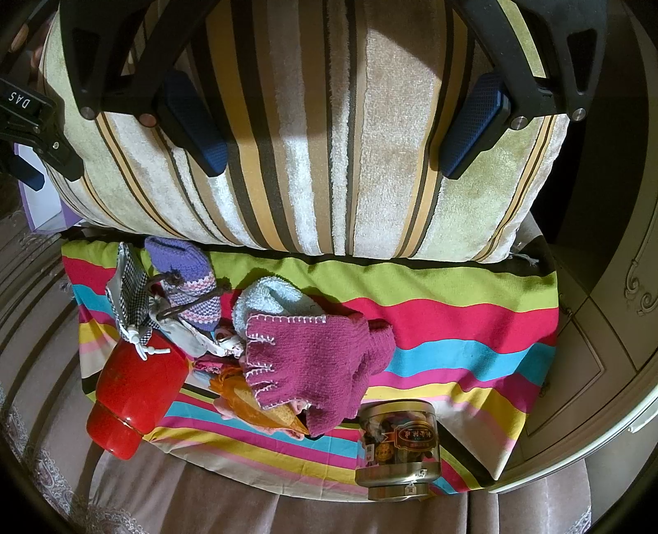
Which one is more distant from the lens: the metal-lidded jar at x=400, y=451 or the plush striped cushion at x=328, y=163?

the metal-lidded jar

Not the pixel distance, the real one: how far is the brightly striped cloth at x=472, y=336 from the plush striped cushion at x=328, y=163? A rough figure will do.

roughly 246 mm

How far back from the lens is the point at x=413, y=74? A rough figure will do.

roughly 77 mm

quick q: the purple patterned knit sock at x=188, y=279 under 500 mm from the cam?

yes

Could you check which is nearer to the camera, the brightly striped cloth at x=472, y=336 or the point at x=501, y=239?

the point at x=501, y=239

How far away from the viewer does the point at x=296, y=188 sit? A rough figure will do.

roughly 123 mm

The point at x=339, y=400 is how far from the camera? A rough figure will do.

roughly 195 mm

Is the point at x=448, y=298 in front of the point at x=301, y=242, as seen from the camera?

no

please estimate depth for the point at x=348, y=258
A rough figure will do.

roughly 217 mm

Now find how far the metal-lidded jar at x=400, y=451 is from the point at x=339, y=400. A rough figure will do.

roughly 189 mm

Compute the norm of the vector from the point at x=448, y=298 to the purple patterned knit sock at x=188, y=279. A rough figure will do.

roughly 241 mm

